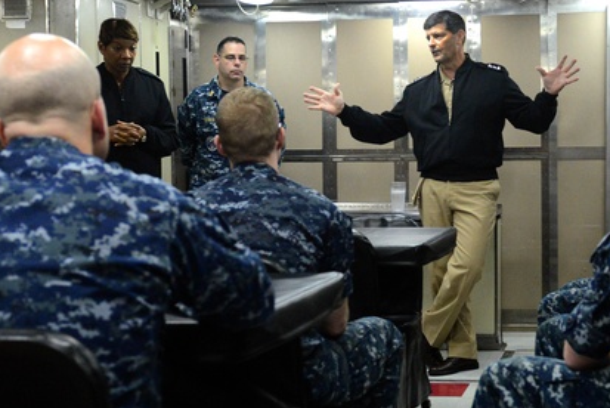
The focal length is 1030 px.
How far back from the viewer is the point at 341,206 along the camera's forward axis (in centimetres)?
724

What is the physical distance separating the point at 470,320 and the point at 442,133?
112 centimetres

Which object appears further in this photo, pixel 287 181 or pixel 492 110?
pixel 492 110

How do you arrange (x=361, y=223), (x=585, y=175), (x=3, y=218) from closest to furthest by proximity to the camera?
(x=3, y=218) < (x=361, y=223) < (x=585, y=175)

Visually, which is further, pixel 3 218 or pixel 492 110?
pixel 492 110

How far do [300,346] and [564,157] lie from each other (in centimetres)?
519

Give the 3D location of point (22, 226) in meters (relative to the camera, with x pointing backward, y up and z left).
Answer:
(-1.81, -0.04, 0.46)

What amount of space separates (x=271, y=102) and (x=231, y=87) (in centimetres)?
289

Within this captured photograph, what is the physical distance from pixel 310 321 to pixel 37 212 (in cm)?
66

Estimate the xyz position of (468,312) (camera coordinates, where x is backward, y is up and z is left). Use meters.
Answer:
(-5.63, -0.60, -0.91)

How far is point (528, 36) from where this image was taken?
7.56 metres

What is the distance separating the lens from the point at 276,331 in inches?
80.5

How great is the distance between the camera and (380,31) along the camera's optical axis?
26.2 feet

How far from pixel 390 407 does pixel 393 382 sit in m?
0.09

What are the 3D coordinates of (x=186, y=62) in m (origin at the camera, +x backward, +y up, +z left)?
(-8.63, 1.14, 0.93)

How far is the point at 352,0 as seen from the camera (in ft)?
26.4

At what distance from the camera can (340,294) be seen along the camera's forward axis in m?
2.46

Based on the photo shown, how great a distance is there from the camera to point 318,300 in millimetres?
2270

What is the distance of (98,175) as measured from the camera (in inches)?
73.6

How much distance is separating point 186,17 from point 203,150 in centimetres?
287

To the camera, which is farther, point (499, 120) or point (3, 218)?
point (499, 120)

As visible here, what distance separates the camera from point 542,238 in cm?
750

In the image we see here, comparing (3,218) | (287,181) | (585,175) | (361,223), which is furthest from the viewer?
(585,175)
